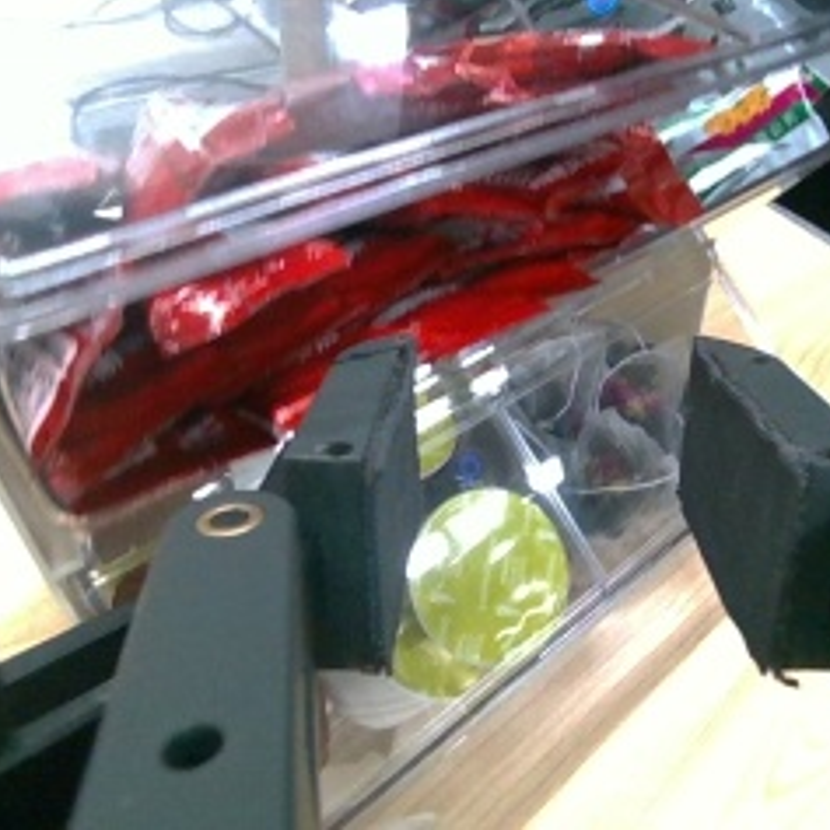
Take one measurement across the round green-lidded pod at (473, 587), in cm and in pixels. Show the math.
Actual size ≈ 5.3 cm
Opposite edges: (427, 633), (546, 515)
Apparent size = √((546 − 427)² + (633 − 515)²) = 168 px
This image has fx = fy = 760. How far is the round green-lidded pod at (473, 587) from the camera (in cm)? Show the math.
Distance from the camera = focal length × actual size ÷ apparent size = 760 × 5.3 ÷ 168 = 24.0 cm
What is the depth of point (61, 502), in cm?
9.7
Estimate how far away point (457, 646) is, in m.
0.22
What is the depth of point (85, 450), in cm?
9.3
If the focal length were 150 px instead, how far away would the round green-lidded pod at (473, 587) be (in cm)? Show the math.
Distance from the camera = focal length × actual size ÷ apparent size = 150 × 5.3 ÷ 168 = 4.7 cm
